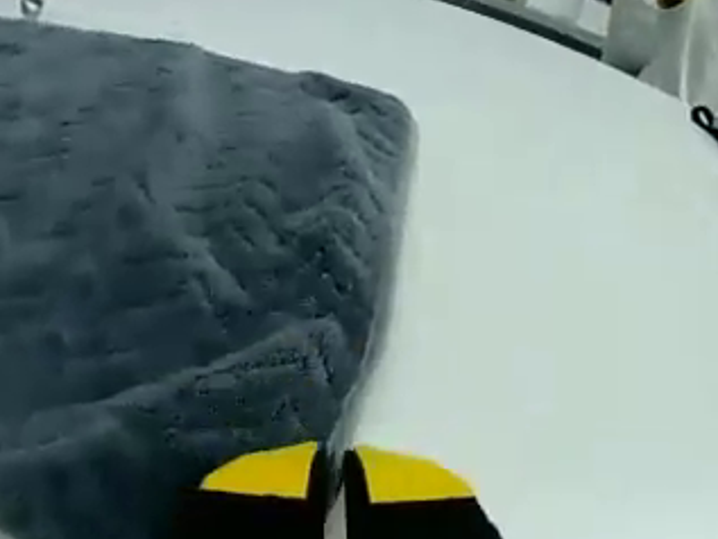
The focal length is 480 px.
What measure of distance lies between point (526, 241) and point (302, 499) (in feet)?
0.627

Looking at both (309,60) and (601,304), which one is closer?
(601,304)

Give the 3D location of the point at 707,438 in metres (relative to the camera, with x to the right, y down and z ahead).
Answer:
(0.152, 0.078, 0.159)

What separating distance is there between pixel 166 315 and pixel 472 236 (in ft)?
0.486

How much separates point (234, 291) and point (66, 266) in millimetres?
61

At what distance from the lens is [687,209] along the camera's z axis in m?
0.339

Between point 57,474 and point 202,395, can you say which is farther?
point 202,395

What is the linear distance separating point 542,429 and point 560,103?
0.419 meters

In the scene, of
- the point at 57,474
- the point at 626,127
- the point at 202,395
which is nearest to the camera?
the point at 57,474

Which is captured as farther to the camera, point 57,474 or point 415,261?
point 415,261

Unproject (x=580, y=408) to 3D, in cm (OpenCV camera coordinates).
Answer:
(8.4, 5.4, 16.1)

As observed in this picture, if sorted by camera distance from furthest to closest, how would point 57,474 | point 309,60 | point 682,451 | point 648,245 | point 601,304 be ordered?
point 309,60 → point 648,245 → point 601,304 → point 682,451 → point 57,474

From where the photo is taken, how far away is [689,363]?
0.634ft

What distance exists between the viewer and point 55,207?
0.524ft

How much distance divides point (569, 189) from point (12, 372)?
0.319 meters

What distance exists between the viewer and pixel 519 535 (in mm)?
120

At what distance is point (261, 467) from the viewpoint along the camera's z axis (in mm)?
95

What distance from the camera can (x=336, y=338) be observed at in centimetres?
14.5

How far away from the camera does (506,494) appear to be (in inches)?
5.14

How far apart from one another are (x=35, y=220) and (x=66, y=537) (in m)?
0.122

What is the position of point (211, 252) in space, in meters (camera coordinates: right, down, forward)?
(-0.051, -0.005, 0.160)

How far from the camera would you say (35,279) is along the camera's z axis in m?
0.135

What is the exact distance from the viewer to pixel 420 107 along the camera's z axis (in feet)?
1.118
